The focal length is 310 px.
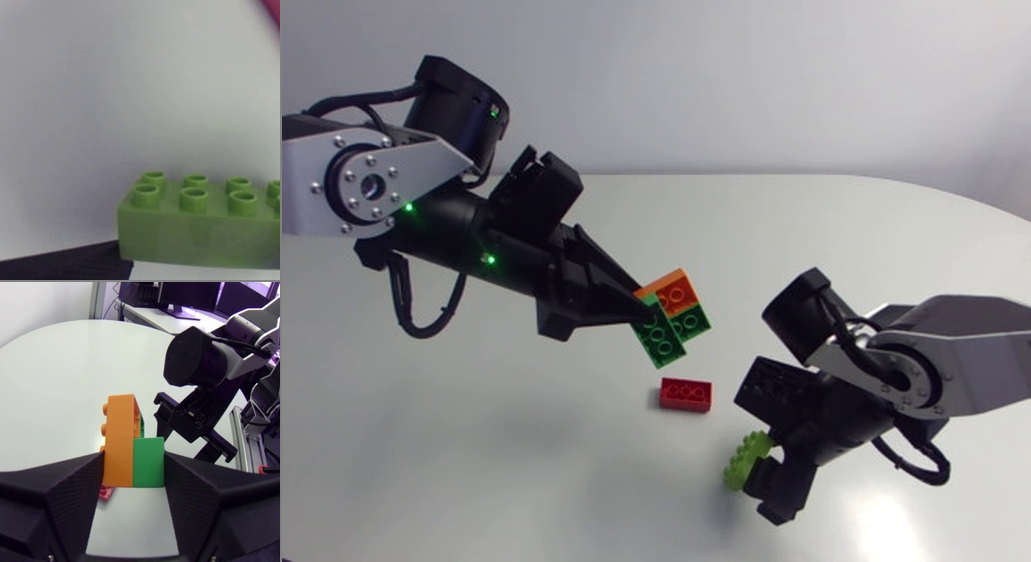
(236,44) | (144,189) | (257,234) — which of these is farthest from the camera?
(236,44)

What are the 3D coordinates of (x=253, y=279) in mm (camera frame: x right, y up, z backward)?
(48, -62, -121)

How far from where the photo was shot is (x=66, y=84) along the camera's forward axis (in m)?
0.163

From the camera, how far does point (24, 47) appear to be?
0.583ft

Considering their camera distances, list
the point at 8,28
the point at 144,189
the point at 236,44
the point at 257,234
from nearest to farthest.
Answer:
the point at 257,234
the point at 144,189
the point at 236,44
the point at 8,28

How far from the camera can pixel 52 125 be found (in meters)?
0.161

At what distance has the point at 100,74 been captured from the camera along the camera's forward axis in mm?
158

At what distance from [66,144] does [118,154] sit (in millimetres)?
29

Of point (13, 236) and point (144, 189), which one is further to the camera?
point (13, 236)

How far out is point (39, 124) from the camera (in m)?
0.164

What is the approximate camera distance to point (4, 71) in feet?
0.585

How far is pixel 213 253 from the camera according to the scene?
9.9cm

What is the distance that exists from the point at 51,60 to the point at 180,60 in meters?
0.073

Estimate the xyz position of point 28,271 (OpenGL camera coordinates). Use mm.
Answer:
(-27, -29, -65)

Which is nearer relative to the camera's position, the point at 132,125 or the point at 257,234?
the point at 257,234

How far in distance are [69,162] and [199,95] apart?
2.82 inches

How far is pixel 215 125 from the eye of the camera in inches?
5.43

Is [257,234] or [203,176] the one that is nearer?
[257,234]

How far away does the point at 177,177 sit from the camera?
13.8cm

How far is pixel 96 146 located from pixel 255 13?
4.08 inches

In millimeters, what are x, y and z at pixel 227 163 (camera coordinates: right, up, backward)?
(38, -11, -133)

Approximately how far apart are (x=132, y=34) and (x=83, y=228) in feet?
0.327

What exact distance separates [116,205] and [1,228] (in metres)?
0.073
